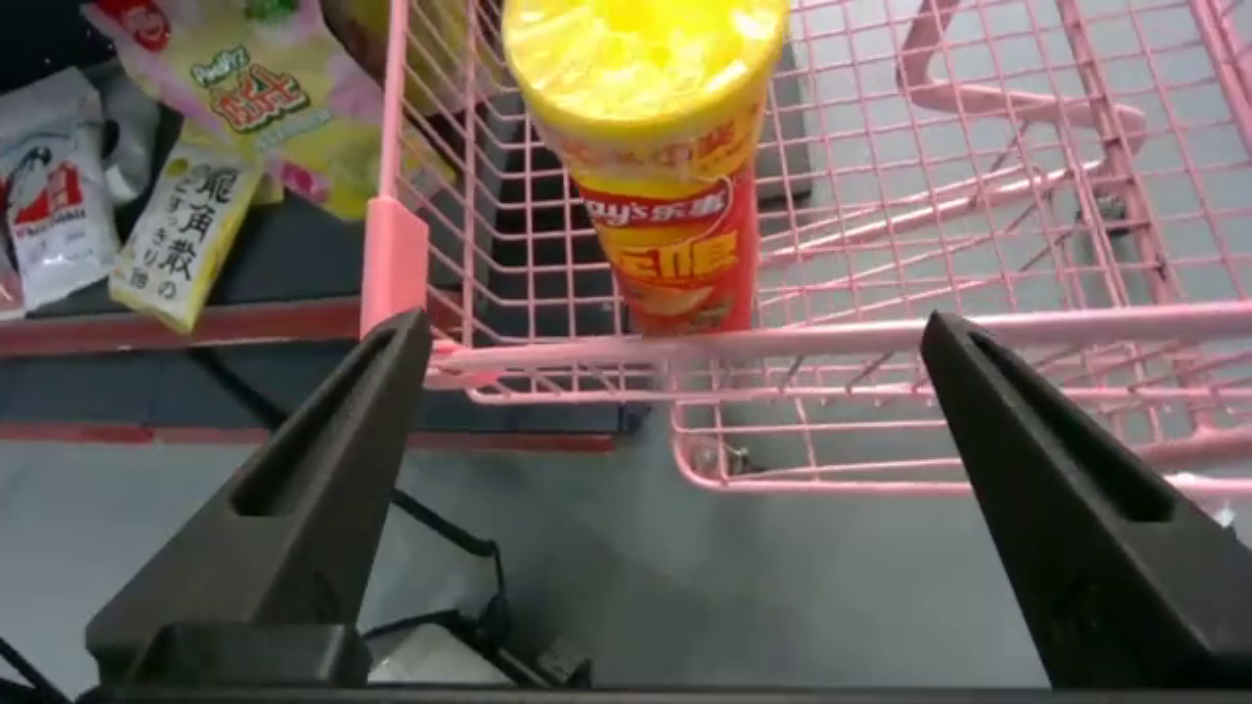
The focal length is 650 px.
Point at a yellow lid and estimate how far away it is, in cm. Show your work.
Location: (632, 67)
Endpoints: (513, 69), (769, 69)
Apparent span = 769 - 513 = 256 px
Actual span ≈ 5.9 cm
Depth = focal length × actual span / apparent span = 650 × 5.9 / 256 = 15.0 cm
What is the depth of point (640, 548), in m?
0.910
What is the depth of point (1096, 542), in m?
0.076
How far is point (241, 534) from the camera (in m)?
0.072
